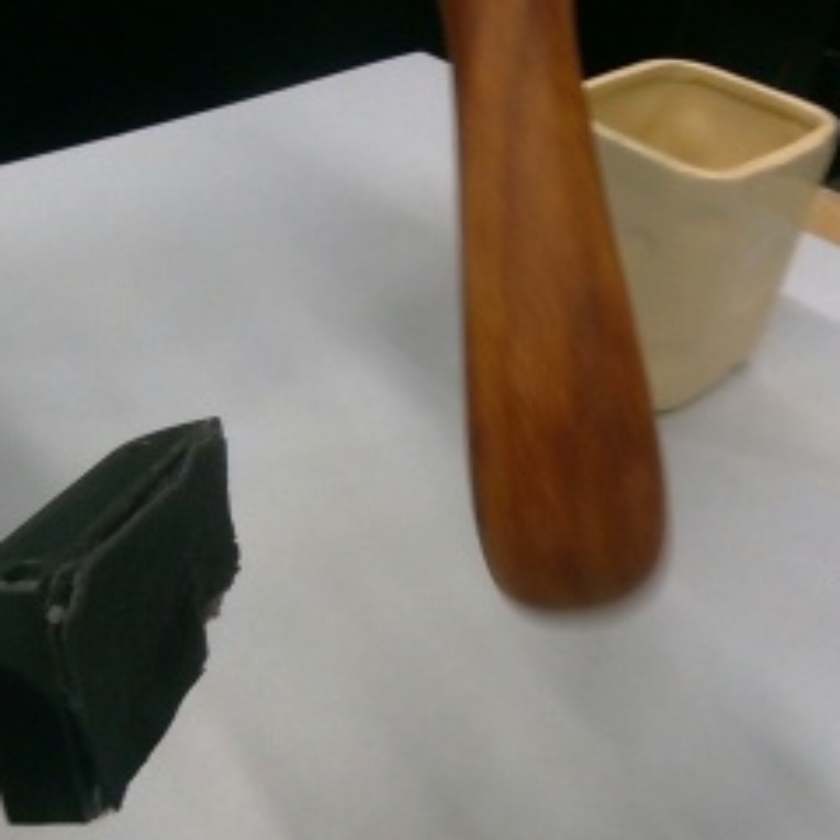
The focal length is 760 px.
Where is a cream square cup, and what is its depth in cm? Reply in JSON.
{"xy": [705, 211], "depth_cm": 24.3}
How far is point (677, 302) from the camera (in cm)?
26.9
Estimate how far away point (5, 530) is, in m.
0.267
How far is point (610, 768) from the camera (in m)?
0.215
